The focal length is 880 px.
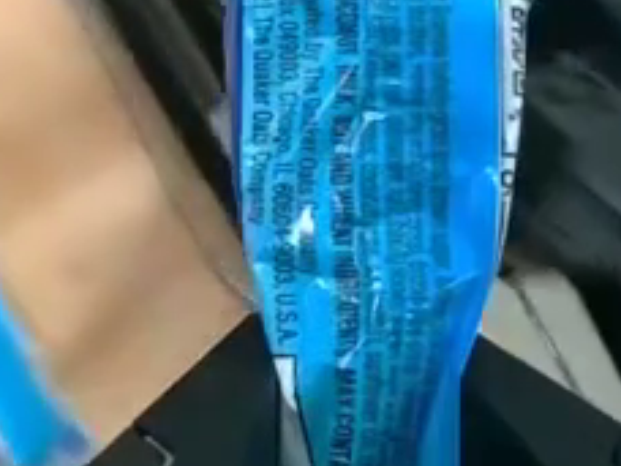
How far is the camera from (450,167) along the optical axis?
96 millimetres

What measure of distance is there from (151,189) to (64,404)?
131 millimetres

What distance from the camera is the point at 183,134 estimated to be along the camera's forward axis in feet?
1.417

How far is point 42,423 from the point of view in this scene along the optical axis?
0.286 m

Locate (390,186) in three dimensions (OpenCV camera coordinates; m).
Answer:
(0.008, -0.005, 0.095)

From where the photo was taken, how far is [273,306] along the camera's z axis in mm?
95

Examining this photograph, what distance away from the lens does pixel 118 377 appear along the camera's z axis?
35.2 cm

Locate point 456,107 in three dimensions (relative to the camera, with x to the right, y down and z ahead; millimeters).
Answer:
(15, -13, 95)

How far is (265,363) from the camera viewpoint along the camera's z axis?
9.0 cm

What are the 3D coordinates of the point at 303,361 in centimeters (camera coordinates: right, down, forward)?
(-0.1, 1.3, 9.4)

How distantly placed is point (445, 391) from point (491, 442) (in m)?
0.010

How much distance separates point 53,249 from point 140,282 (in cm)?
4.6

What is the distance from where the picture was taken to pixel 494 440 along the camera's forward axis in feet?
0.263

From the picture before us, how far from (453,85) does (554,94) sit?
0.312m

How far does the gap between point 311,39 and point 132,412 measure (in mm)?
282

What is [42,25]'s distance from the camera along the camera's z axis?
387 millimetres

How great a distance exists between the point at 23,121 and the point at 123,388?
117 millimetres

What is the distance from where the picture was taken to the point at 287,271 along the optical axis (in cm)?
9.5

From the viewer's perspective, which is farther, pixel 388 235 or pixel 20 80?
pixel 20 80

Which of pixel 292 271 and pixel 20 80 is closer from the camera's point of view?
pixel 292 271
